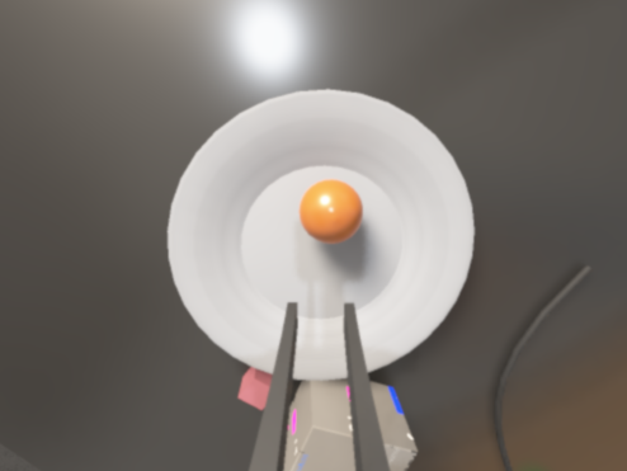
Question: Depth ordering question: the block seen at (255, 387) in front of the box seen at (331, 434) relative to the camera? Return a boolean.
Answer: false

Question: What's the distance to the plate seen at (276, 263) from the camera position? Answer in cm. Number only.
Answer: 21.6

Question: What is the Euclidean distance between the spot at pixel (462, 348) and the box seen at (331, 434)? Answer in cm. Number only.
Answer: 13.1

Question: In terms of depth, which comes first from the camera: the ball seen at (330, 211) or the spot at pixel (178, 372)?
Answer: ball seen at (330, 211)

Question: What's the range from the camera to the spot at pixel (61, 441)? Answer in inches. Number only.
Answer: 10.2

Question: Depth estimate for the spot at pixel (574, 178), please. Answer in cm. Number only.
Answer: 21.2

